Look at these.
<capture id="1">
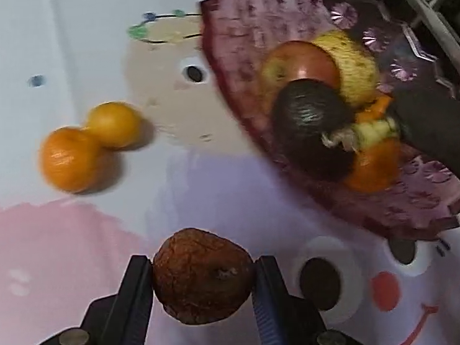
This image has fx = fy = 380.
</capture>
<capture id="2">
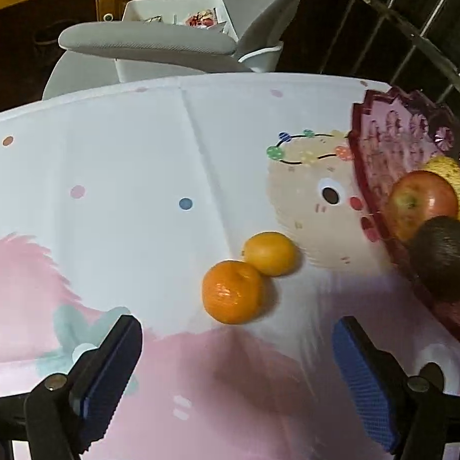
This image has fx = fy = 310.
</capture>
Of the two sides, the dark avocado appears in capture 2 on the right.
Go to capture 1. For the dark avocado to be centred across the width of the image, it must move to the left.
